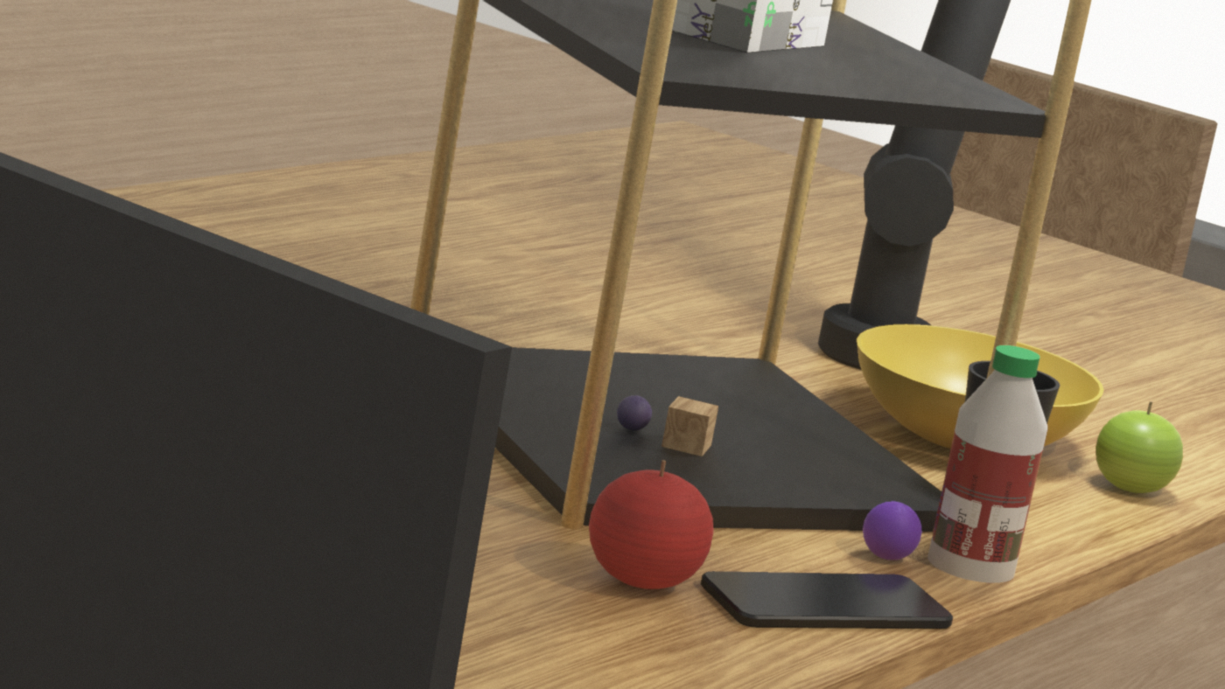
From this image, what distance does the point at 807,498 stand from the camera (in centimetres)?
198.3

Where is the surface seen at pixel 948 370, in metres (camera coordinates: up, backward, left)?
(-0.021, -2.319, -0.274)

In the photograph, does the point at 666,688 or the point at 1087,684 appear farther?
the point at 1087,684

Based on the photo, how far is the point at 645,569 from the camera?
1.77 m

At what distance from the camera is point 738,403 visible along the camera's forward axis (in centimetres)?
217.5

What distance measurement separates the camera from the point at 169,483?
4.669 ft

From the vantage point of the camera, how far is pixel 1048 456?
2236 mm

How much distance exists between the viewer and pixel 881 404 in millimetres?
2223

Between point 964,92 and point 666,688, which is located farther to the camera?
point 964,92

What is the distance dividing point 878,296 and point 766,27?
1.504 feet

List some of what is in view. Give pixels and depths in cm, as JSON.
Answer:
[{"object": "ball", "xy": [892, 531], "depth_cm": 191.7}, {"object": "bottle", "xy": [991, 473], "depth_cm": 190.7}]

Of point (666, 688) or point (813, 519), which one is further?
point (813, 519)

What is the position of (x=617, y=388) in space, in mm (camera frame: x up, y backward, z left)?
(-33, -2157, -4)

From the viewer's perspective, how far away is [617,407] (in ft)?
6.93

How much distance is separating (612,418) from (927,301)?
0.64 meters

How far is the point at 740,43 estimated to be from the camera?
6.463 ft

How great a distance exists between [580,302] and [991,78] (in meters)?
2.38
